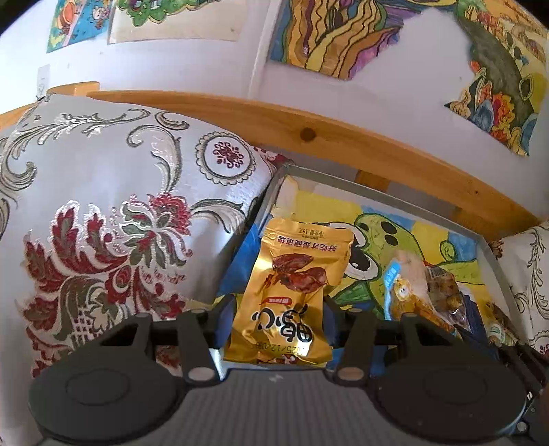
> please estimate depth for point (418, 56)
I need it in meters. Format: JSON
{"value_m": 0.276}
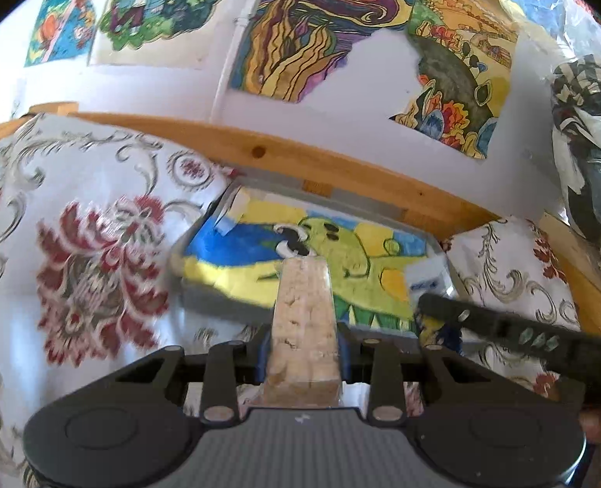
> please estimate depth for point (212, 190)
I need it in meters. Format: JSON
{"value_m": 0.364}
